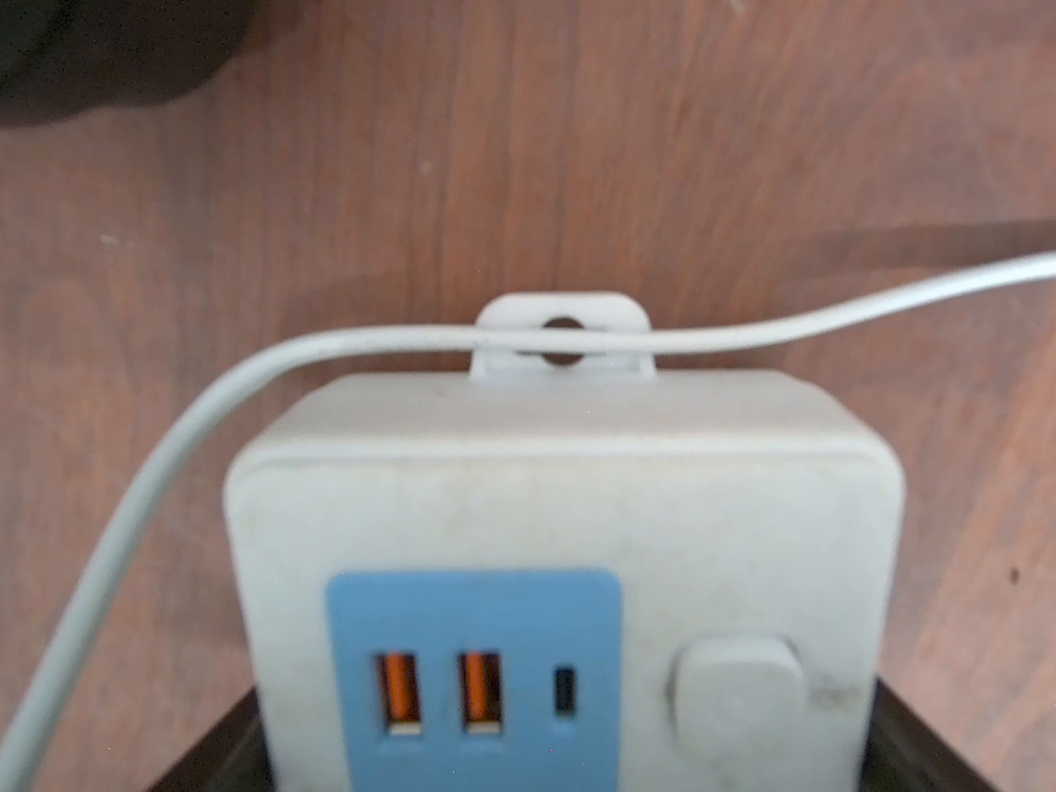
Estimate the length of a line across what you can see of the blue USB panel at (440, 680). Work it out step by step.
Real span ≈ 3.5 cm
Opposite edges: (336, 680), (620, 680)
Apparent span = 620 − 336 = 284 px
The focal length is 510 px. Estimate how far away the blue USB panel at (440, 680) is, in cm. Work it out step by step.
Distance = focal length × real span / apparent span = 510 × 3.5 / 284 = 6.3 cm
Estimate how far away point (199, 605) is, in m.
0.092
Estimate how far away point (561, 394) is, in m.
0.071
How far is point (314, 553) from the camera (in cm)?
6.1
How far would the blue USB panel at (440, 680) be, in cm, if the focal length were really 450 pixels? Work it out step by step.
Distance = focal length × real span / apparent span = 450 × 3.5 / 284 = 5.5 cm
